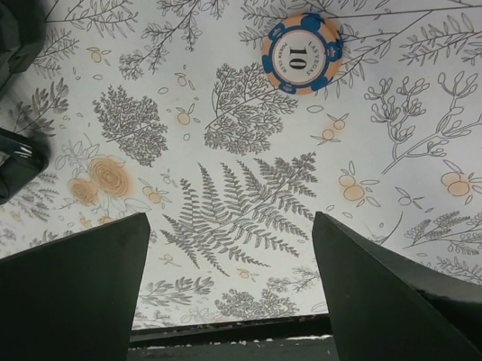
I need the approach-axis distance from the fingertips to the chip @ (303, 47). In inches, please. Approx. 3.4 in.
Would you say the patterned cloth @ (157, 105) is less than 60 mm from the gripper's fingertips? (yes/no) No.
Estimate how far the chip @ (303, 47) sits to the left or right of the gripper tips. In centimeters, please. 3.8 cm to the right.
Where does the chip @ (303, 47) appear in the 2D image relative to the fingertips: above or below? Above.
